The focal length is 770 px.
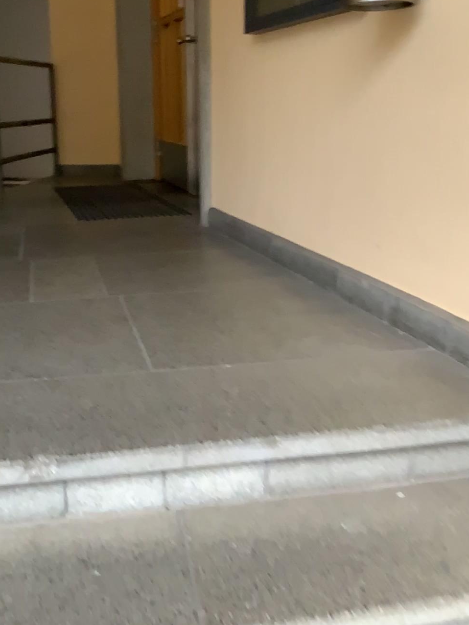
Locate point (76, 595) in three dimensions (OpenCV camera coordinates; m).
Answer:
(-0.25, 0.45, 1.27)

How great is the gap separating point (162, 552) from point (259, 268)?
1674mm

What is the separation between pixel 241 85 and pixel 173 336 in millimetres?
1746

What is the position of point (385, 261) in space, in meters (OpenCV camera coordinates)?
(0.44, -0.15, 2.26)

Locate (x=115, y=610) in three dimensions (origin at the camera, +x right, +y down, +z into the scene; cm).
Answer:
(-19, 46, 124)

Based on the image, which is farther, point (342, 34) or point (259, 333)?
point (342, 34)

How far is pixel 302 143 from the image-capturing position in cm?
275

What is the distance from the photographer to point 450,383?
1751 mm

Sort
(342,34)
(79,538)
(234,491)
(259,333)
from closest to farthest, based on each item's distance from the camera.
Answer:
1. (79,538)
2. (234,491)
3. (259,333)
4. (342,34)

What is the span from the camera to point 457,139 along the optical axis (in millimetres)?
1843

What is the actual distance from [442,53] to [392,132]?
1.05 ft

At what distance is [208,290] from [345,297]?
0.47 metres

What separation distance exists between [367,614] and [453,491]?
427 millimetres

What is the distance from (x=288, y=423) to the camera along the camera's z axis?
155 centimetres

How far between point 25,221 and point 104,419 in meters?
2.58

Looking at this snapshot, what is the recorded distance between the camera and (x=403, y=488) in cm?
158

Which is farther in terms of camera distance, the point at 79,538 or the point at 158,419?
the point at 158,419

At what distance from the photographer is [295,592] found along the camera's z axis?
1287mm

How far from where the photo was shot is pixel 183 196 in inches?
194

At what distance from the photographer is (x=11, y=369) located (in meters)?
1.85

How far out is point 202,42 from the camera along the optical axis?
362 cm

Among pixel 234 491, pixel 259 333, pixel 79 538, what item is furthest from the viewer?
pixel 259 333
